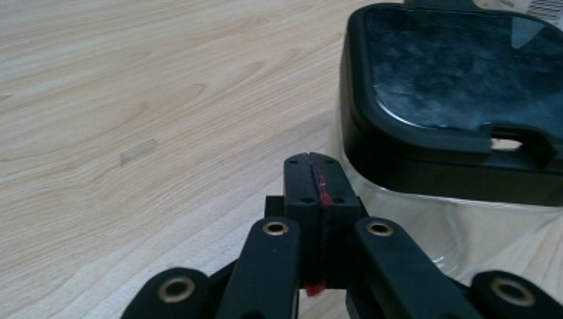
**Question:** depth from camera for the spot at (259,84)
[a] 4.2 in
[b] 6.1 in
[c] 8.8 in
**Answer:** [c]

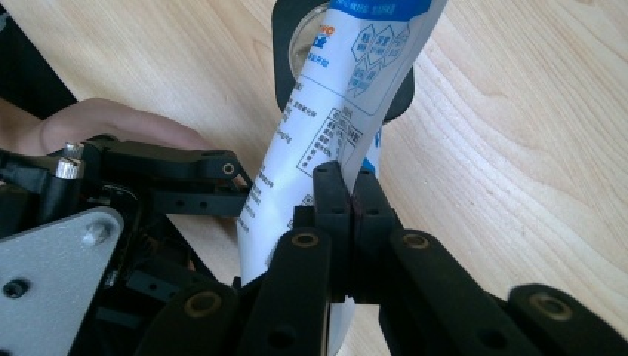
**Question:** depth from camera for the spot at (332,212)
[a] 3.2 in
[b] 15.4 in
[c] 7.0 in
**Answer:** [a]

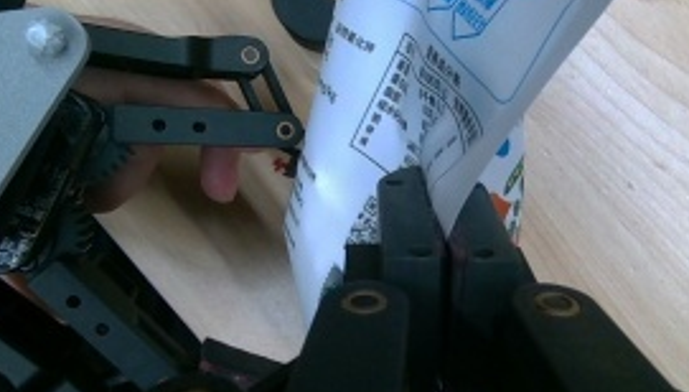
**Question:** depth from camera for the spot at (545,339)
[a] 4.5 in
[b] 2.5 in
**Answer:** [b]

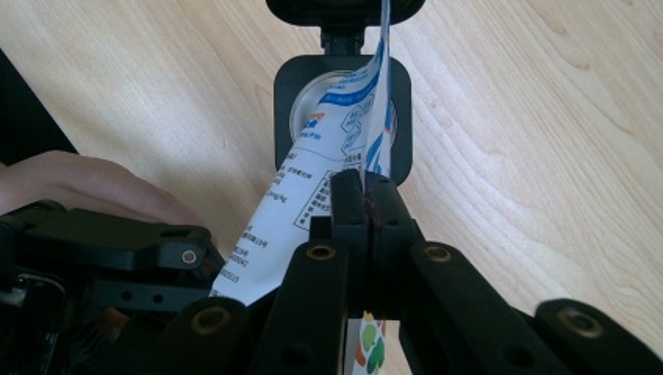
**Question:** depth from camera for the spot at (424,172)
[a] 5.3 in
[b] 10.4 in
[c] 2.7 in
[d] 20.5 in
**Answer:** [b]

